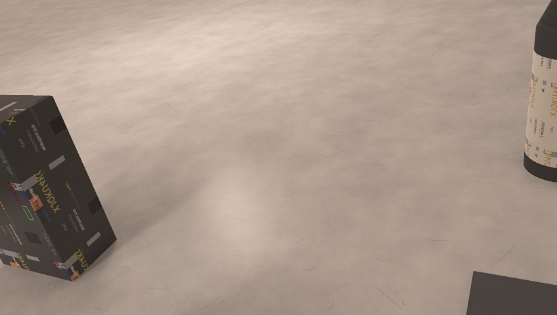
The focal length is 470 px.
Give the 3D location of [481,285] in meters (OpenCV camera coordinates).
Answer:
(0.144, 0.090, 0.334)

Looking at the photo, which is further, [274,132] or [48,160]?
[274,132]

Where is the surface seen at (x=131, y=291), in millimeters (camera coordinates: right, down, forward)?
(-124, 113, 397)

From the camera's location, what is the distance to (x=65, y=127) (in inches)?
15.85

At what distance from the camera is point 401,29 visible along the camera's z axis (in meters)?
0.884

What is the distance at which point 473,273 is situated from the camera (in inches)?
13.54

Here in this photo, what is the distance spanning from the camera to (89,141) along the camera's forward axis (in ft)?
2.267

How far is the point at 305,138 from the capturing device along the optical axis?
579 millimetres

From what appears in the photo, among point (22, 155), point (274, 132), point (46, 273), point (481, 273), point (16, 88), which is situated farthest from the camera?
point (16, 88)

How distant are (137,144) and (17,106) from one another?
10.75 inches

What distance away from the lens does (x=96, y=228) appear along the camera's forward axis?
441 mm

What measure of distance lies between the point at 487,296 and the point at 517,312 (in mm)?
21

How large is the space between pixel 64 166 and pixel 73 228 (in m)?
0.057

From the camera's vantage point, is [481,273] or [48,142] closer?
[481,273]

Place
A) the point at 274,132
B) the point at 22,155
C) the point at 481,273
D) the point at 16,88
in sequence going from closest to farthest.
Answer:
the point at 481,273 → the point at 22,155 → the point at 274,132 → the point at 16,88

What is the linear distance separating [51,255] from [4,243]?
6.3cm

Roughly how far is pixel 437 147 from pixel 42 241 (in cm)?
39.7

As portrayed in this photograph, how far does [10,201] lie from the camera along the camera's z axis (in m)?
0.390

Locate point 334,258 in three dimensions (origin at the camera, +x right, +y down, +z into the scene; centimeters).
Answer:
(4.6, 8.3, 38.8)

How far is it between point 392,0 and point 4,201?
93.3 cm

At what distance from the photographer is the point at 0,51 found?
4.556 ft

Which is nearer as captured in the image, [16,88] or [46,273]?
[46,273]

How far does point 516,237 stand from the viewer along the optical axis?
37.2 cm
